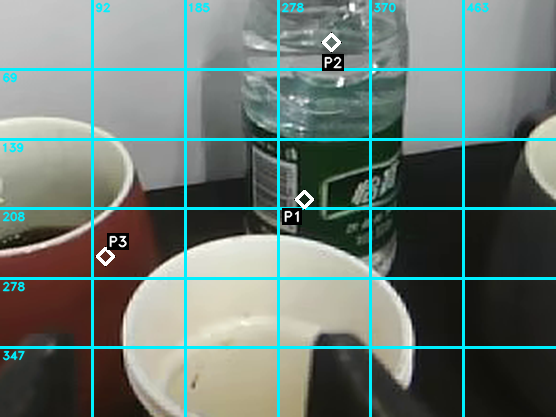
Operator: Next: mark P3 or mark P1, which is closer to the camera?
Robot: Mark P3
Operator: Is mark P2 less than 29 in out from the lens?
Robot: Yes
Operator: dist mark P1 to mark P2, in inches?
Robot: 2.2 in
